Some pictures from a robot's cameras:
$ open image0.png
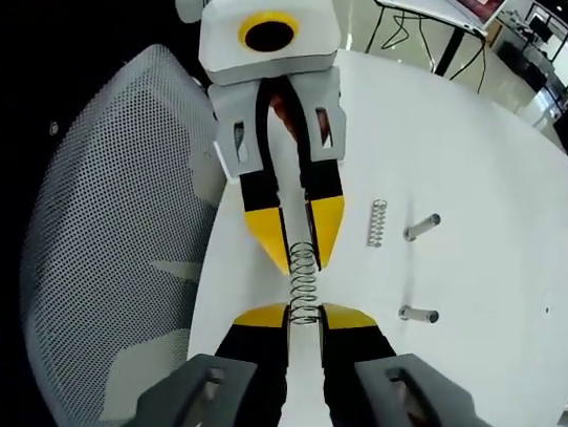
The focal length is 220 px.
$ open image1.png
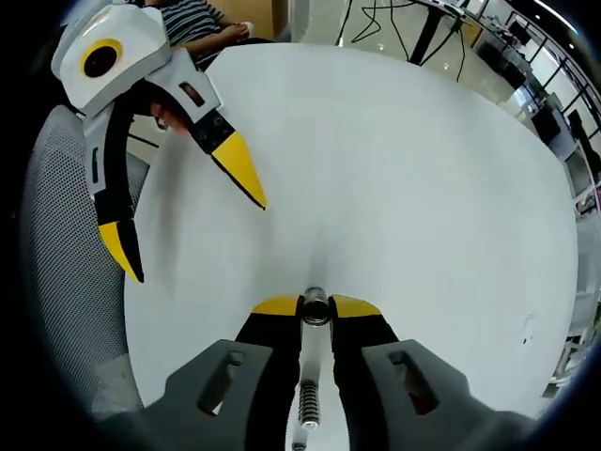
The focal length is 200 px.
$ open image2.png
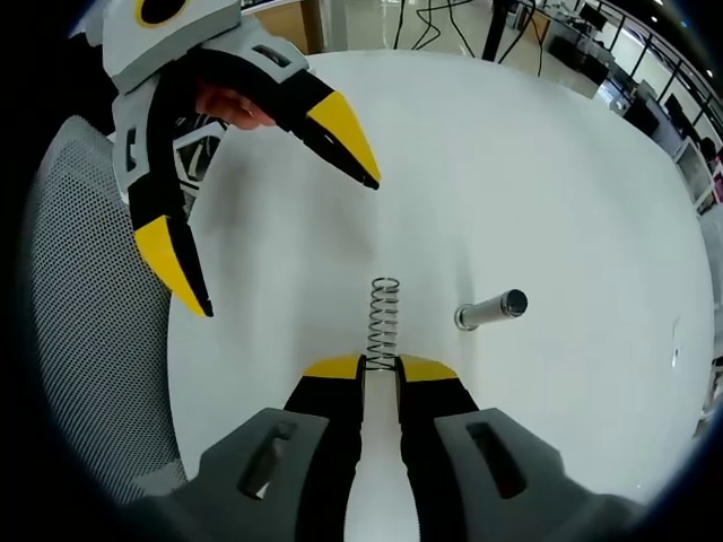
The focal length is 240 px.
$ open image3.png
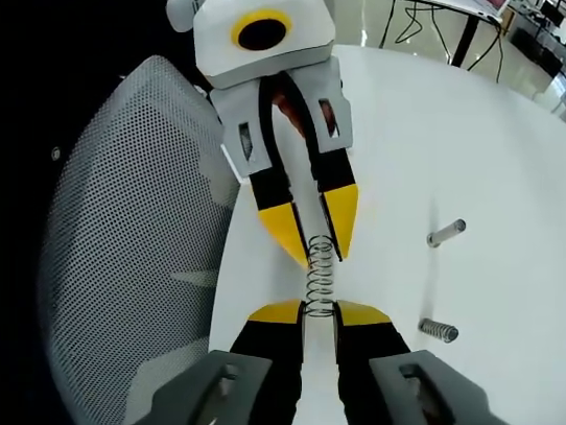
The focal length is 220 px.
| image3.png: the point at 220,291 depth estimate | 0.216m |
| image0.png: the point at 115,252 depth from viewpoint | 0.162m |
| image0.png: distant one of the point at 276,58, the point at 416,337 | The point at 416,337 |
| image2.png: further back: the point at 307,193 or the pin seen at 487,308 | The point at 307,193 |
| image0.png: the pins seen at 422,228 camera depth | 0.195m |
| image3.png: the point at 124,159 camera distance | 0.159m |
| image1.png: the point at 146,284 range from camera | 0.145m |
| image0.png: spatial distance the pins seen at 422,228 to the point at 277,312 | 0.176m |
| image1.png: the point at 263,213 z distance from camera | 0.173m |
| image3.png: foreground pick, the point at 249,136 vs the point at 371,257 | The point at 249,136 |
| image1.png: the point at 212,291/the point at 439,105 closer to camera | The point at 212,291 |
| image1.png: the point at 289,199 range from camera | 0.178m |
